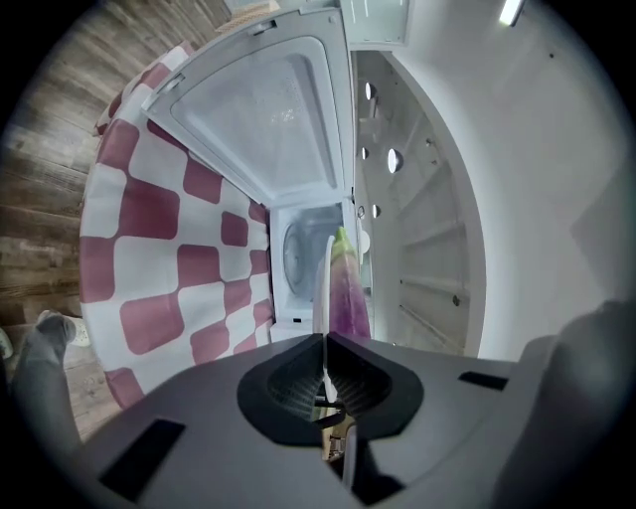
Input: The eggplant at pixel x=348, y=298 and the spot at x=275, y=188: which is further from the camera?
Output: spot at x=275, y=188
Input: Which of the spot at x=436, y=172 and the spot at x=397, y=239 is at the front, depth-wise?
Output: spot at x=436, y=172
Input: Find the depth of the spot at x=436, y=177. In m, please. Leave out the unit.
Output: 2.61
